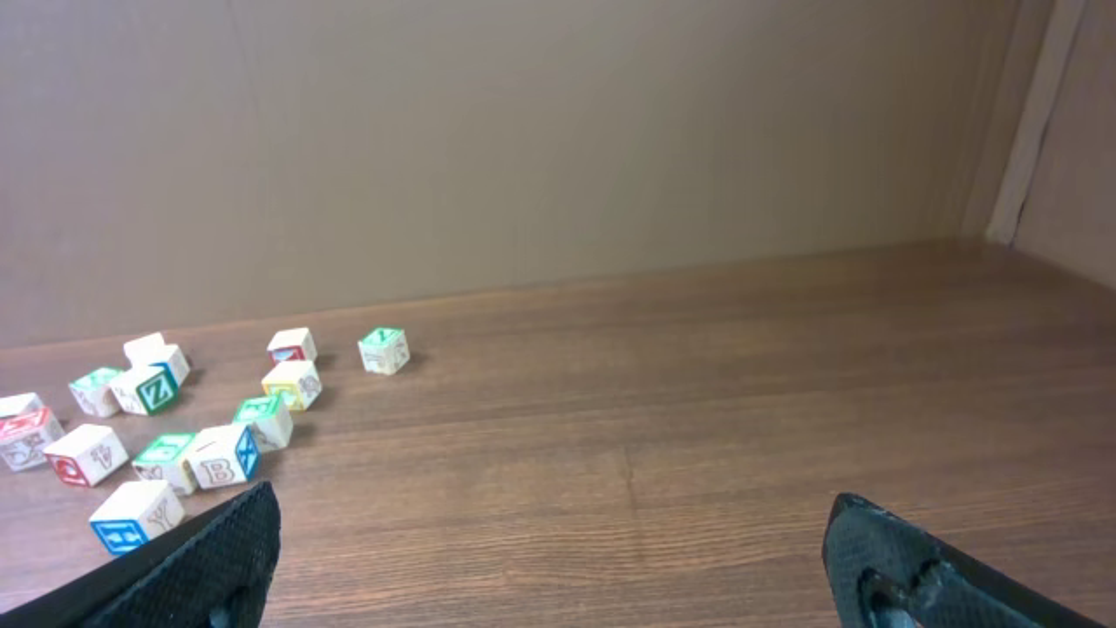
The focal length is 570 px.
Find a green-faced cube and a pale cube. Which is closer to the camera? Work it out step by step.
Green-faced cube: at (386, 354), depth ≈ 48.3 cm
Pale cube: at (142, 511), depth ≈ 32.5 cm
Compare the depths: 32.5 < 48.3
Answer: pale cube
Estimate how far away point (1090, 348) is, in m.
0.44
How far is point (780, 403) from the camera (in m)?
0.41
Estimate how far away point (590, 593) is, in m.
0.29
